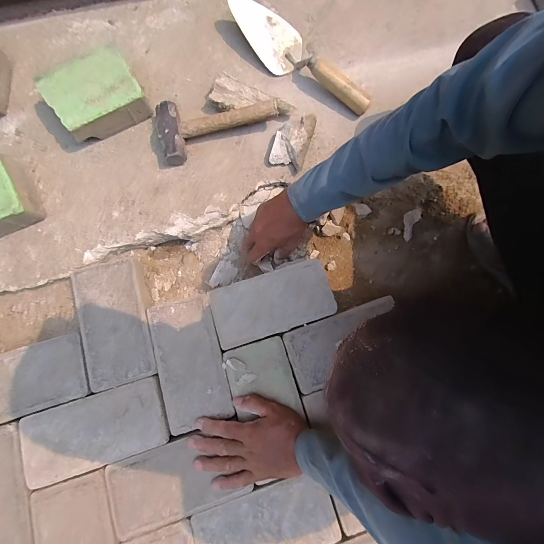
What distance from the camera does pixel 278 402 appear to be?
481 millimetres

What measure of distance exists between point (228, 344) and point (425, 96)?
430 mm

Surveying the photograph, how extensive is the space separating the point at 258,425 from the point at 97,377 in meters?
0.271

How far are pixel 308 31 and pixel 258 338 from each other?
591 millimetres

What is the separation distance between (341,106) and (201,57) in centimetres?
28.4

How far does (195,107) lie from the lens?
558 millimetres

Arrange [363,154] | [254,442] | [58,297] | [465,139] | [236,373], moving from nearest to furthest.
[465,139], [363,154], [254,442], [236,373], [58,297]

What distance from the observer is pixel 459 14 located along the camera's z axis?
2.049 feet

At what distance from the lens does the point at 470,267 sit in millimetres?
615

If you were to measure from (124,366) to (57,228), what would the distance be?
270mm

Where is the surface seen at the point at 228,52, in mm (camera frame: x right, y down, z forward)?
(-82, -420, 567)

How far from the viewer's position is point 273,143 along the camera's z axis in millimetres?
549

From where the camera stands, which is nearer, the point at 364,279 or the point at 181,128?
the point at 181,128

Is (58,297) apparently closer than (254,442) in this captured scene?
No

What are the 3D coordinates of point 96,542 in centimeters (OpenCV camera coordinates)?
(-25.7, 39.6, 43.4)

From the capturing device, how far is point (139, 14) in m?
0.549

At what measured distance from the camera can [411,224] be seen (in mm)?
610

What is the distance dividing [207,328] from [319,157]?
378 mm

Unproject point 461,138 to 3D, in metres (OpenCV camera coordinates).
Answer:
(0.196, -0.138, 0.306)

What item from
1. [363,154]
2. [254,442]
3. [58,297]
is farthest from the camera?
[58,297]

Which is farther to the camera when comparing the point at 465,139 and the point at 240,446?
the point at 240,446

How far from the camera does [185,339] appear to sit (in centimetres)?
49.9

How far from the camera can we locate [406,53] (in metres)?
0.607
